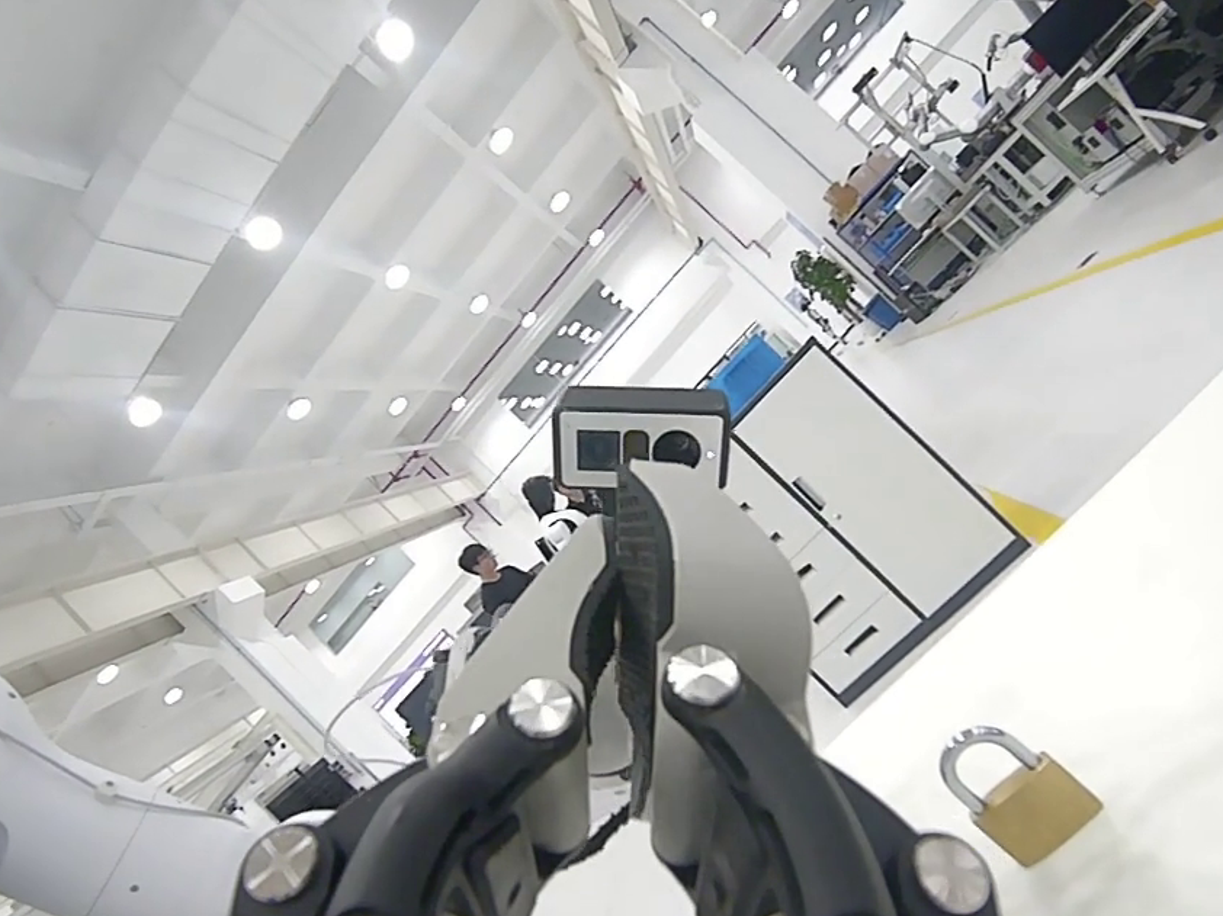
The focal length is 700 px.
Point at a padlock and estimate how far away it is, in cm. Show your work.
Position in the image: (1040, 803)
Edge pixels: (978, 825), (1044, 755)
Span in the image = sqrt((1044 - 978)^2 + (825 - 755)^2) = 96 px
Real span: about 4.2 cm
Distance from the camera = focal length * real span / span in the image = 700 * 4.2 / 96 = 30.6 cm
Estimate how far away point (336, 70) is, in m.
3.362
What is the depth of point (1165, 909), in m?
0.228
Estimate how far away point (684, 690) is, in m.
0.087
